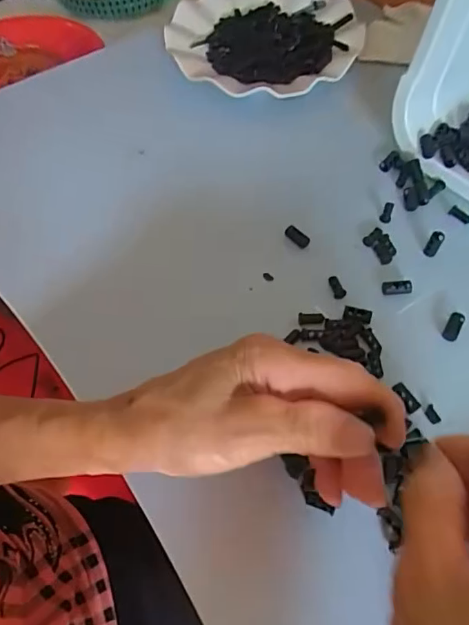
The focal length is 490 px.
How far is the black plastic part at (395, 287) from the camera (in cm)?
33.0
